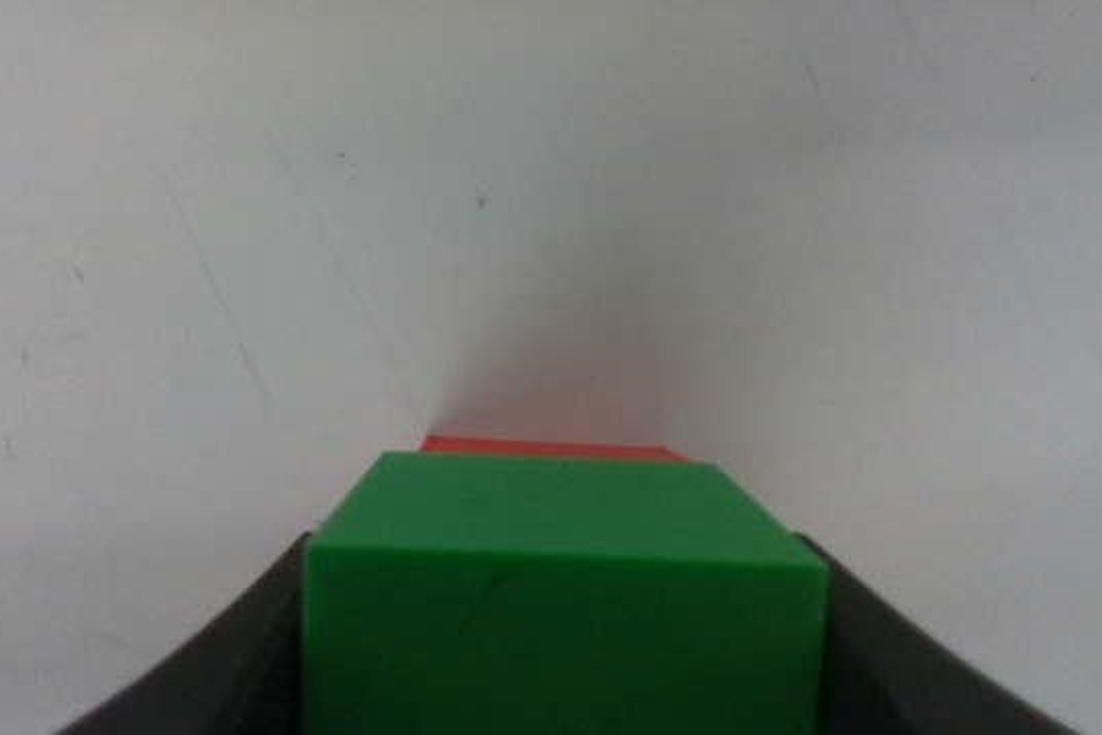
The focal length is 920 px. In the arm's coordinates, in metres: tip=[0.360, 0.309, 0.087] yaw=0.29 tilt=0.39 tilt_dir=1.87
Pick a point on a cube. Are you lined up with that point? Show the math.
Cube: at (566, 599)
Going straight down, the gripper lands at: (543, 611)
Offset right in the image ~ 0.001 m
Offset up in the image ~ 0.007 m
Image right, in the arm's axes = (cos(yaw), sin(yaw)) = (cos(0.29), sin(0.29)) = (0.958, 0.286)
Image up, in the arm's axes = (-sin(yaw), cos(yaw)) = (-0.286, 0.958)
Move = offset right * image right + offset up * image up = 0.001 * (0.958, 0.286) + 0.007 * (-0.286, 0.958) = (-0.001, 0.007) m
Target = tip + move = (0.360, 0.309) + (-0.001, 0.007) = (0.359, 0.316) m
Distance to move = sqrt((-0.001)**2 + 0.007**2) = 0.007 m
Lined up (within 0.02 m)? 0.007 < 0.02, so yes
